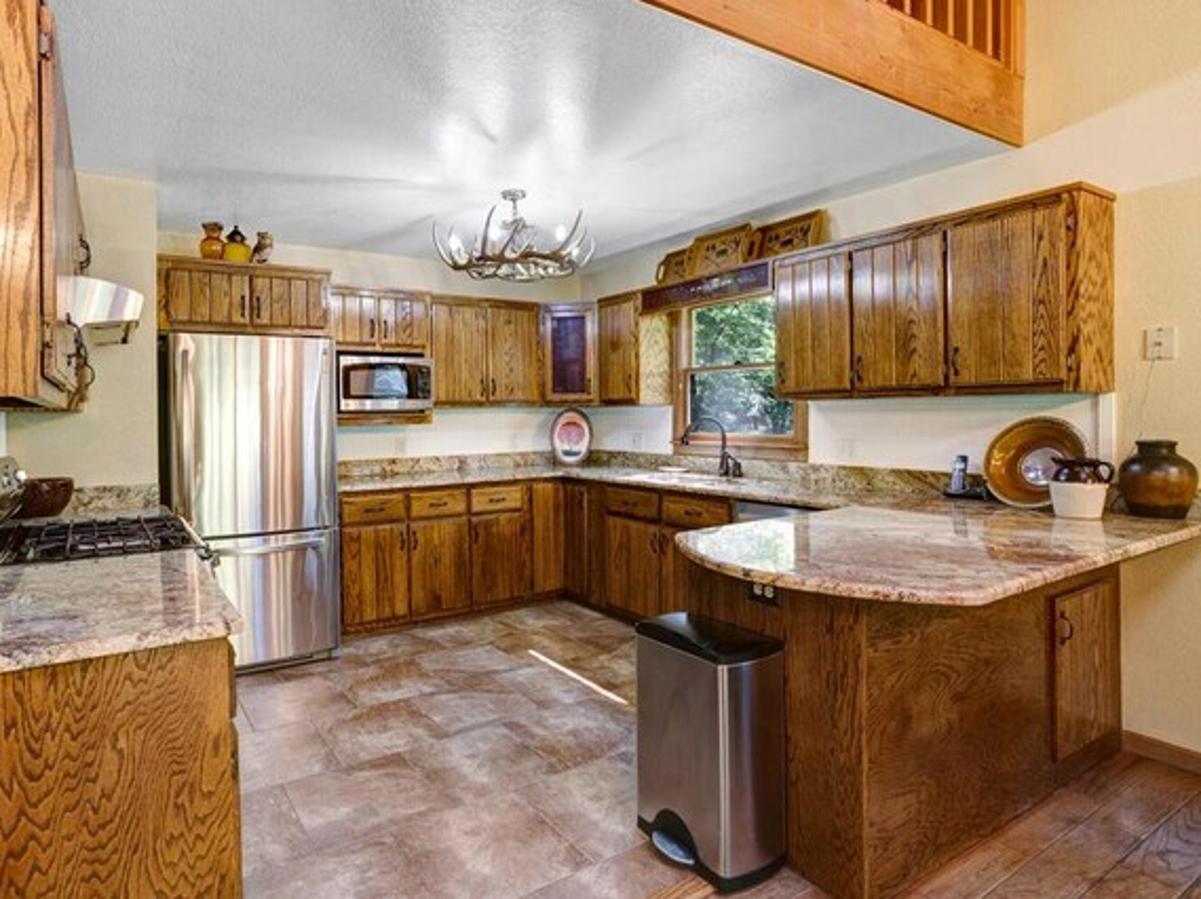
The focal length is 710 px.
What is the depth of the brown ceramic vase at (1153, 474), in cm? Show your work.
Edge pixels: (1116, 478), (1200, 478)
Real span ≈ 29.6 cm
Span in pixels = 1200 - 1116 = 84 px
Depth = focal length × real span / span in pixels = 710 × 29.6 / 84 = 250.2 cm
